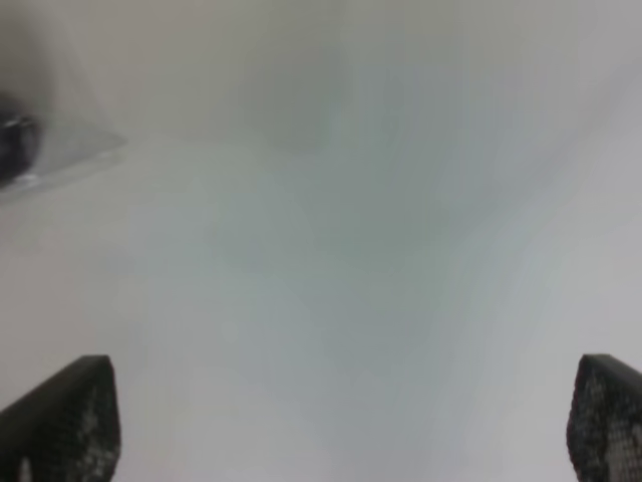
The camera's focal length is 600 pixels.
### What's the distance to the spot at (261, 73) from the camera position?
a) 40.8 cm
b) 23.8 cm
b

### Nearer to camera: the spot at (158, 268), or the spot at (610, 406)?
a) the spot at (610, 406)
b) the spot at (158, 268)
a

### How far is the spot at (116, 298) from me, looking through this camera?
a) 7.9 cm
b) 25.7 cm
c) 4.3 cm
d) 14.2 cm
b

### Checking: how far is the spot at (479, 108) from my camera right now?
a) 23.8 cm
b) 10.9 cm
a

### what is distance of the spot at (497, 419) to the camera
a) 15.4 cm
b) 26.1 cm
b

